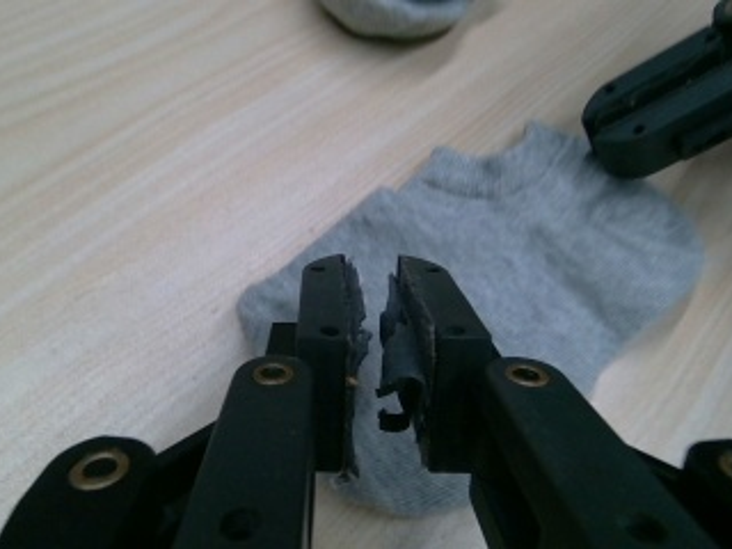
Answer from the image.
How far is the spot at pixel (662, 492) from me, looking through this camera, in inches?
2.1 inches
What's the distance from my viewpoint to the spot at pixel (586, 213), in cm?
16.6 centimetres
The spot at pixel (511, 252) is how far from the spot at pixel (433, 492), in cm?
7.8 centimetres
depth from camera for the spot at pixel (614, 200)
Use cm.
16.8 centimetres
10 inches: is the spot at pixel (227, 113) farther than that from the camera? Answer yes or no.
no
